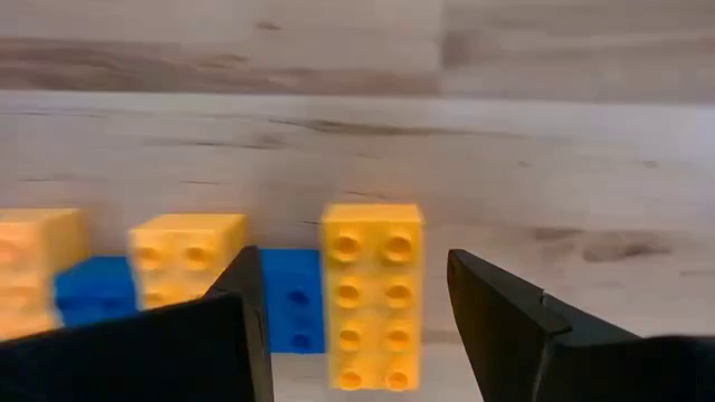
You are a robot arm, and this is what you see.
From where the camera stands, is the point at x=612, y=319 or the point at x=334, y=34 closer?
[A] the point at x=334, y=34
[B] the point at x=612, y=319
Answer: [A]
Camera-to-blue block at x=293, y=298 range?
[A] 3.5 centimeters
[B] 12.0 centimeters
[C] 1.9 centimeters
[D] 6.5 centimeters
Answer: [B]
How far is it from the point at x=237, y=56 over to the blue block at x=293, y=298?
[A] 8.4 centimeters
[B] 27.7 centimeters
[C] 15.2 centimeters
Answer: [A]
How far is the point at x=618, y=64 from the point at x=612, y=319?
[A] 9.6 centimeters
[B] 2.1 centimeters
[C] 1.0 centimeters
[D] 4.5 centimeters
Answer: [A]
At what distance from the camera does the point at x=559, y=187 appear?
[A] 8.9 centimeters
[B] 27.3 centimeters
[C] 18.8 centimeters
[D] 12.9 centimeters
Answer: [D]
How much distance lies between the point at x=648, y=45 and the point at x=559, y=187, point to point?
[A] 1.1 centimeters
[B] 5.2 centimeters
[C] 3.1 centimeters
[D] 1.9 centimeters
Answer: [B]
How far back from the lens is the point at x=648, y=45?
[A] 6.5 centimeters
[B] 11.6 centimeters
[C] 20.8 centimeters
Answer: [B]
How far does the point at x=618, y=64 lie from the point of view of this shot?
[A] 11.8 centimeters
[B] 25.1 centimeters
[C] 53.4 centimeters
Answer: [A]
